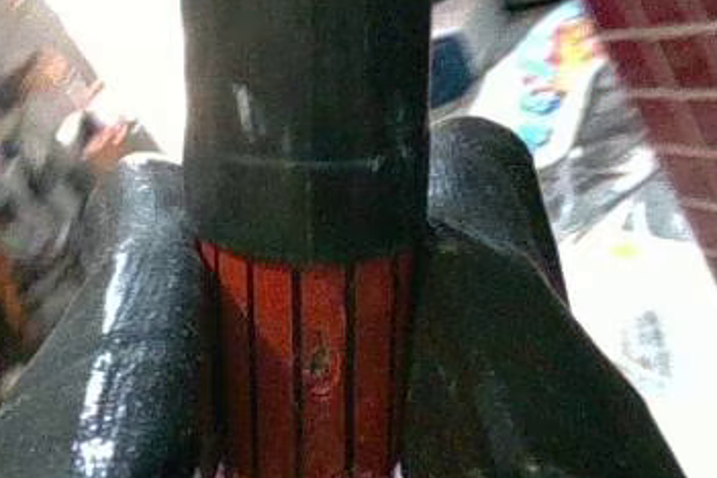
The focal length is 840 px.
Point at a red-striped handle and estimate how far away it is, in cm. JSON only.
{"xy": [311, 338], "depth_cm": 7.5}
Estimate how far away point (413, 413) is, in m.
0.08
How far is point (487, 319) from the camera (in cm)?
6.6
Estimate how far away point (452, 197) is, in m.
0.08
